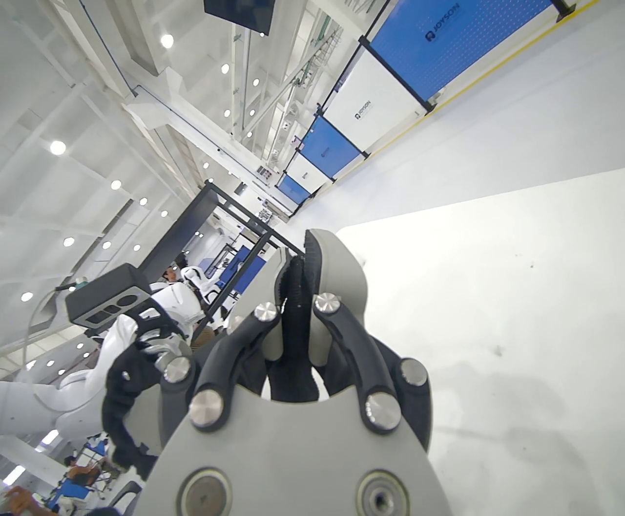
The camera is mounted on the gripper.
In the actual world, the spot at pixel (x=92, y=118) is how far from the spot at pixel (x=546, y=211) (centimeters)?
Roughly 490.4 cm.

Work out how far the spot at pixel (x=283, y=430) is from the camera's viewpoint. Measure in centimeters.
Its depth is about 5.3 cm.

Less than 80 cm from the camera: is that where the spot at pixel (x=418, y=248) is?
Yes

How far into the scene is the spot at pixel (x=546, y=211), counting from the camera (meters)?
Depth: 0.201 m.

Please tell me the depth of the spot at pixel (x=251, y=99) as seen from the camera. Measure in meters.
5.251 m from the camera.

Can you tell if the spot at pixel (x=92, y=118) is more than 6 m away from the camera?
No

